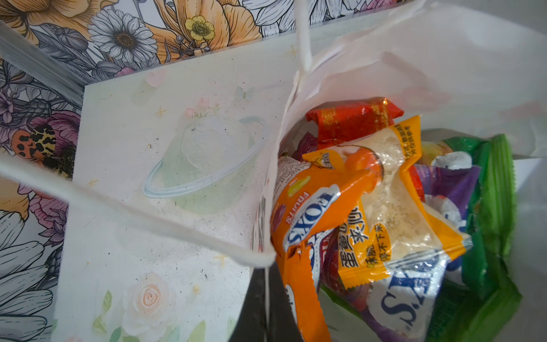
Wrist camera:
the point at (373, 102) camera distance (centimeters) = 16
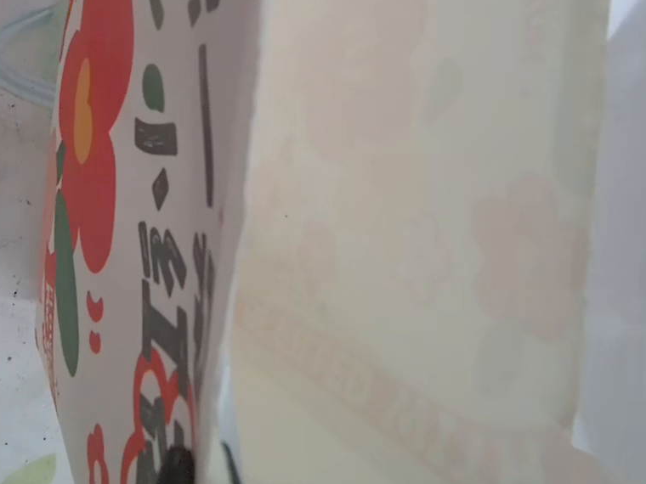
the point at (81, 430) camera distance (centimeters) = 14
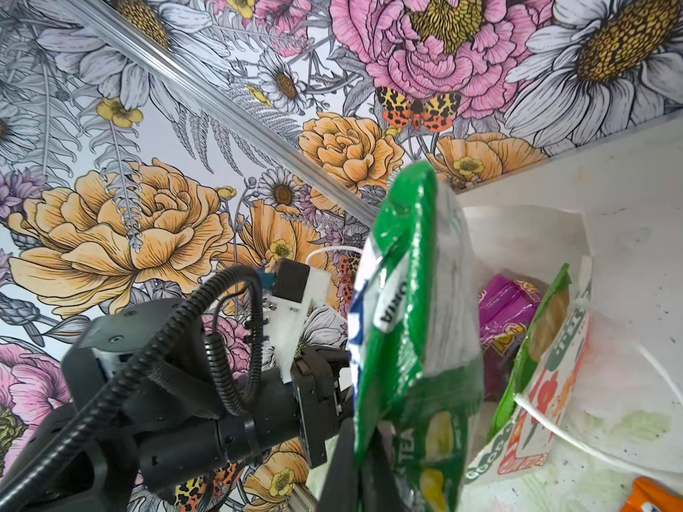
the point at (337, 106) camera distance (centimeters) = 62
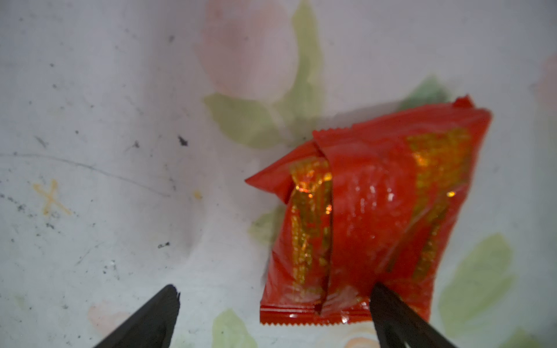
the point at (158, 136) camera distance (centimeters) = 10
